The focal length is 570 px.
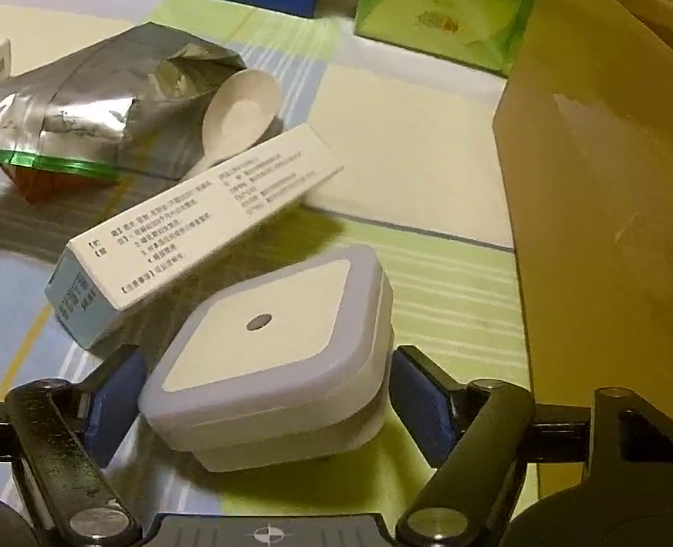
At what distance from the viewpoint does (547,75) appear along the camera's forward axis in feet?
0.92

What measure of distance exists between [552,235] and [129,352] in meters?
0.18

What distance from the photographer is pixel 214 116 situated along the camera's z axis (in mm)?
288

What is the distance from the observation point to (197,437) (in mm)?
121

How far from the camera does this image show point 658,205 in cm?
15.0

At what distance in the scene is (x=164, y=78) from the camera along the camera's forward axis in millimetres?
206

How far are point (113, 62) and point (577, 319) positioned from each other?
0.644 ft

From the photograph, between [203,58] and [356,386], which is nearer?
[356,386]

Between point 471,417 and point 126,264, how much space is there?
0.11 metres

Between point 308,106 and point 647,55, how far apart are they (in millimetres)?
219

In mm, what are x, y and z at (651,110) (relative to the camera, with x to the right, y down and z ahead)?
(103, -49, 162)

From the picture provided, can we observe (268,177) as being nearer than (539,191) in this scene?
Yes

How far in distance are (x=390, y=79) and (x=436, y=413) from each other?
335 millimetres

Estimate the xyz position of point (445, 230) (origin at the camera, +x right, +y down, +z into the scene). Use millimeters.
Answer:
(54, -21, 284)

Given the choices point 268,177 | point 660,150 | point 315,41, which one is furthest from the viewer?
point 315,41

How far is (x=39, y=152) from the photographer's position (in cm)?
17.6

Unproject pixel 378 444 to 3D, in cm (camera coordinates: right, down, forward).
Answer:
(1.5, 5.6, 18.5)

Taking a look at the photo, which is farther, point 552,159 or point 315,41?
point 315,41

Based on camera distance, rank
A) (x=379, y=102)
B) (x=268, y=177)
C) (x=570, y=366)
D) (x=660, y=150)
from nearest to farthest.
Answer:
1. (x=660, y=150)
2. (x=570, y=366)
3. (x=268, y=177)
4. (x=379, y=102)

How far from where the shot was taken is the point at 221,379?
0.398ft

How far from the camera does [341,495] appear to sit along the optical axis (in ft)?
0.55

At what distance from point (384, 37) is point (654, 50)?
0.32 meters

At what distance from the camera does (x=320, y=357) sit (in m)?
0.12
